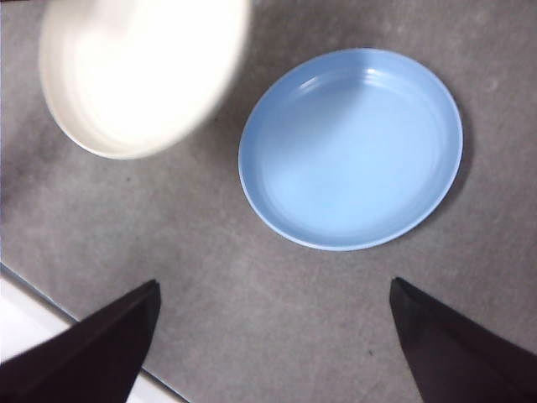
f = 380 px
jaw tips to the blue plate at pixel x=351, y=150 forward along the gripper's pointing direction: 0.248 metres
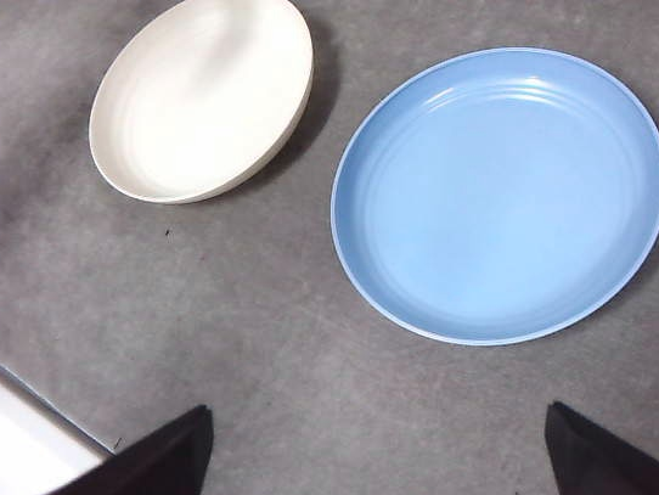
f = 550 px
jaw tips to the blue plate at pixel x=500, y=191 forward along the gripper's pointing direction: 0.245 metres
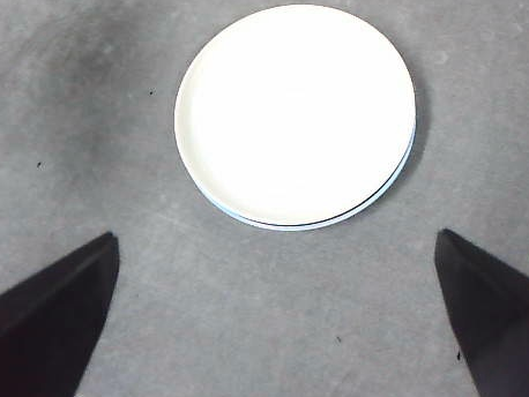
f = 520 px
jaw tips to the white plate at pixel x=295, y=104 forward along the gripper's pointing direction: 0.340 metres
